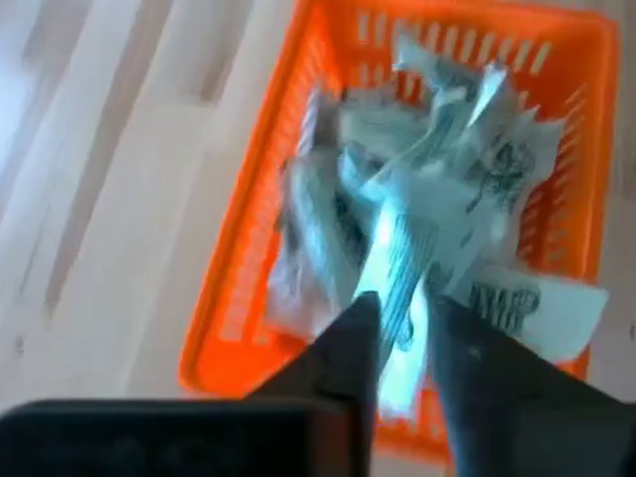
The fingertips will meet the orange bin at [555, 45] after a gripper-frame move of 5.6 cm to the right, 7.0 cm up and 7.3 cm forward.
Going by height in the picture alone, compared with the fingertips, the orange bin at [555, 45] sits higher.
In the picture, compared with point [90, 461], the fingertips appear higher.
